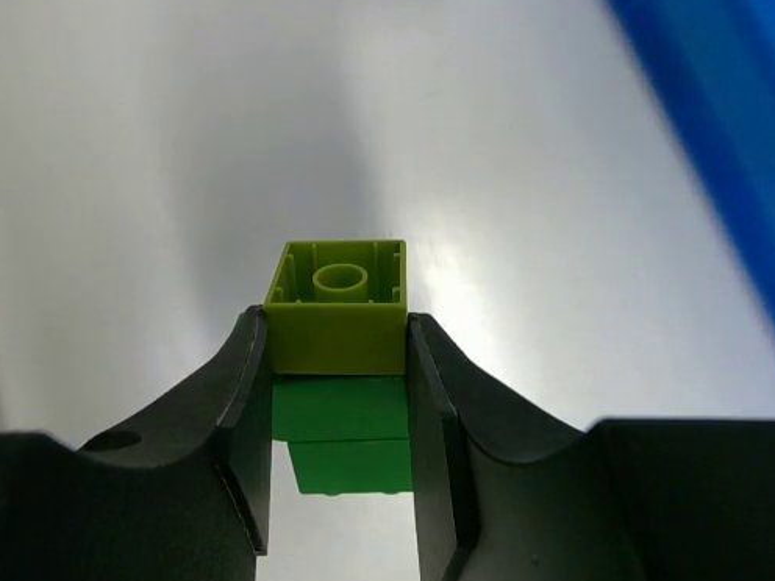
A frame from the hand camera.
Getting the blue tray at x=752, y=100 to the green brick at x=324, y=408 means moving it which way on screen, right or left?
left
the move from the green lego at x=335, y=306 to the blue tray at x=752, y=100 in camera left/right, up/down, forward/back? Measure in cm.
14.1 centimetres right, then 6.2 centimetres up, then 7.7 centimetres forward
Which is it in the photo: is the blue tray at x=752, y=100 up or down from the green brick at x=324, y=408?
up
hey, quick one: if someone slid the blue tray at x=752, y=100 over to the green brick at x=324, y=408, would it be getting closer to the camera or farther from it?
closer
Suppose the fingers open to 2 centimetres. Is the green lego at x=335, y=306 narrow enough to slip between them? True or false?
false
